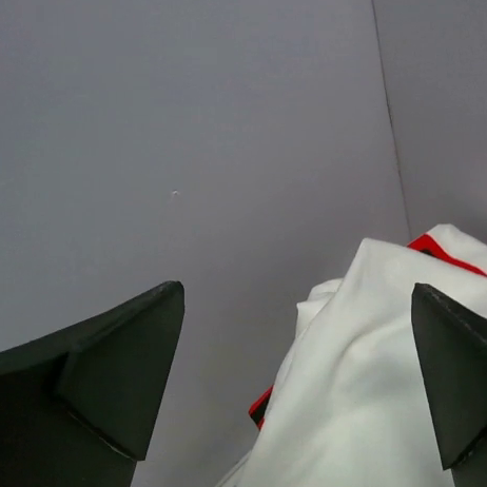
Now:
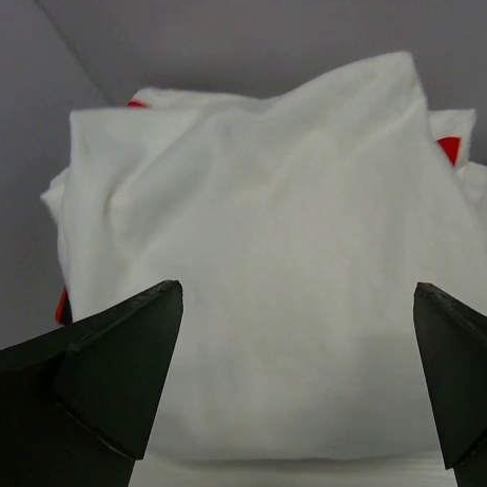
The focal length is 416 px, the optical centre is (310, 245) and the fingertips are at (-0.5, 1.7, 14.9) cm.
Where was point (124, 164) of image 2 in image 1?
[384, 312]
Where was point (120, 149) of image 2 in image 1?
[388, 293]
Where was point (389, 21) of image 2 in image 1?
out of view
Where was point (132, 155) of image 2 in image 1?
[395, 305]
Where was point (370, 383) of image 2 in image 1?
out of view
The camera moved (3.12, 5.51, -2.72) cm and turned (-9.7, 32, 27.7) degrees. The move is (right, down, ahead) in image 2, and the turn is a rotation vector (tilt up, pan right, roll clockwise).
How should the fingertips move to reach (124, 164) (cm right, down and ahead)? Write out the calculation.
In image 1: (384, 312)
Lens distortion: small
Corrected for the turn = (384, 312) rotated by (9.7, -32, -27.7) degrees = (159, 258)
Shift in y = 258 − 164 = 94 px
Pixels from centre = 258 − 245 = 13 px
Depth = (focal length × move down − pixels from centre × move ahead) ÷ shift = (416 × 5.51 − 13 × (-2.72)) ÷ 94 = (2292.16 − (-35.36)) ÷ 94 = 2327.52 ÷ 94 = 24.8 cm
Right of the camera = (x − centre x) × depth ÷ focal length = (124 − 310) × 24.8 ÷ 416 = -11.1 cm
Down from the camera = (y − centre y) × depth ÷ focal length = (164 − 245) × 24.8 ÷ 416 = -4.8 cm
From the fingertips = (right, down, depth) − fingertips = (-11.1, -4.8, 24.8) − (-0.5, 1.7, 14.9) = (-10.6, -6.5, 9.9) cm
Would closing now pinch that exact spot? no
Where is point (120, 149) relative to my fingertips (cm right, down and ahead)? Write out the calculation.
In image 1: (388, 293)
Lens distortion: small
Corrected for the turn = (388, 293) rotated by (9.7, -32, -27.7) degrees = (153, 239)
Shift in y = 239 − 149 = 90 px
Pixels from centre = 239 − 245 = -6 px
Depth = (focal length × move down − pixels from centre × move ahead) ÷ shift = (416 × 5.51 − (-6) × (-2.72)) ÷ 90 = (2292.16 − 16.32) ÷ 90 = 2275.84 ÷ 90 = 25.3 cm
Right of the camera = (x − centre x) × depth ÷ focal length = (120 − 310) × 25.3 ÷ 416 = -11.6 cm
Down from the camera = (y − centre y) × depth ÷ focal length = (149 − 245) × 25.3 ÷ 416 = -5.8 cm
From the fingertips = (right, down, depth) − fingertips = (-11.6, -5.8, 25.3) − (-0.5, 1.7, 14.9) = (-11.1, -7.5, 10.4) cm
Would closing now pinch that exact spot? no
